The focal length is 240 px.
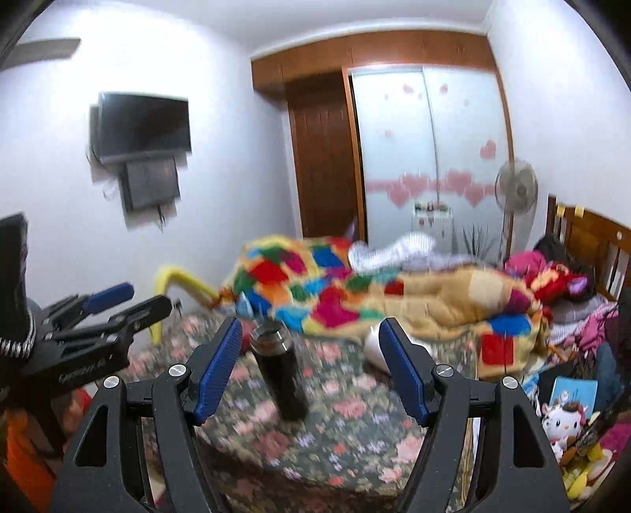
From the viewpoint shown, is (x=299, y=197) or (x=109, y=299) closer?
(x=109, y=299)

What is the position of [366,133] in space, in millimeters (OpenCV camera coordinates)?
(541, -1176, 1987)

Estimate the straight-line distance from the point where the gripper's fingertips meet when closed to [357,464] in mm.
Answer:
326

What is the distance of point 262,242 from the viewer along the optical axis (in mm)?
1272

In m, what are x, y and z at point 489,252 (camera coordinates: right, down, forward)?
(1.639, -0.081, 1.755)

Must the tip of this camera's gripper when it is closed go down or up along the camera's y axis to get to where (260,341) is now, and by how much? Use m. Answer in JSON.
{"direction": "down", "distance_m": 0.072}

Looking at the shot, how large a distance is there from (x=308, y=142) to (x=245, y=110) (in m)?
0.963

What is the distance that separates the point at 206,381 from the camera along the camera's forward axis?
71 millimetres

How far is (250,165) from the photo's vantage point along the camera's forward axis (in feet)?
7.415

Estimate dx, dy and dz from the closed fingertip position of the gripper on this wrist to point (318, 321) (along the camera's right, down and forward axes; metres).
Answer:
(0.032, 0.160, 0.651)

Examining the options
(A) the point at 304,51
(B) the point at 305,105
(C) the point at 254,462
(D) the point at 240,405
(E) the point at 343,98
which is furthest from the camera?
(B) the point at 305,105

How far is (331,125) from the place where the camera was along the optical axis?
261.5cm

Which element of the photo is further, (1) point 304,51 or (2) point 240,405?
(1) point 304,51

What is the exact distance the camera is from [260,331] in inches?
12.99

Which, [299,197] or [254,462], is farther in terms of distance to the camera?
[299,197]

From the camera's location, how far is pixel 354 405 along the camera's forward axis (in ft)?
1.289

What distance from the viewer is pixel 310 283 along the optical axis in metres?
1.085

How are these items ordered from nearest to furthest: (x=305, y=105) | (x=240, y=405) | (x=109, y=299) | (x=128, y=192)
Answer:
(x=109, y=299)
(x=240, y=405)
(x=128, y=192)
(x=305, y=105)

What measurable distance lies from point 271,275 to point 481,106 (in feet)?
7.462

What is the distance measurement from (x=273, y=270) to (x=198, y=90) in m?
1.657

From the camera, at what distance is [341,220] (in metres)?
2.998

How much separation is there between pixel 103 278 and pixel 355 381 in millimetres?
1338

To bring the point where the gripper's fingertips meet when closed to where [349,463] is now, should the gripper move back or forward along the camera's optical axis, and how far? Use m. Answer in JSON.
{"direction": "forward", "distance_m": 0.152}

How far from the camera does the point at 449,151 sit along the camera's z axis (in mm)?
1736

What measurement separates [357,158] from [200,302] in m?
1.820

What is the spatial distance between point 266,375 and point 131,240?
1306 mm

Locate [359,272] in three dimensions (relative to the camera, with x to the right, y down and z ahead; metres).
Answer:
(0.234, 0.049, 1.093)
